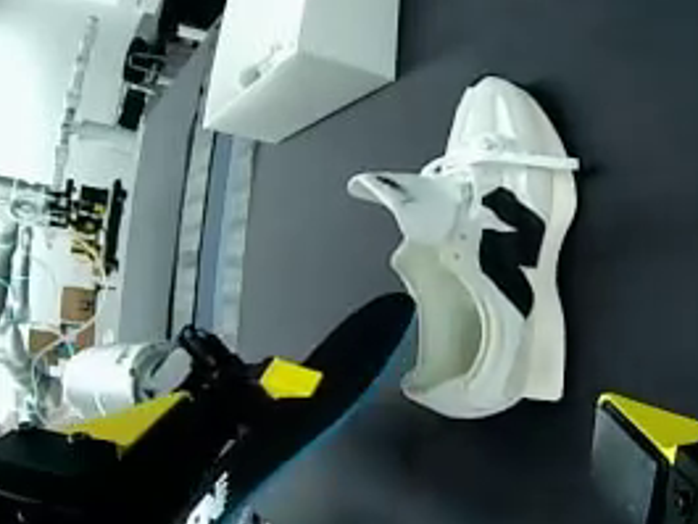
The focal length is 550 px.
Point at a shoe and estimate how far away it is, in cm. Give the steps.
Position in the image: (483, 219)
Opposite edges: (396, 273), (571, 224)
Size in pixels = √((571 - 396)² + (273 - 224)²) = 182 px
Physical size ≈ 14.5 cm
Distance from the camera = focal length · physical size / size in pixels = 550 · 14.5 / 182 = 43.8 cm
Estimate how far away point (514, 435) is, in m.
0.445
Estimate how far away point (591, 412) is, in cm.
38.7
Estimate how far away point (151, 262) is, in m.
1.862
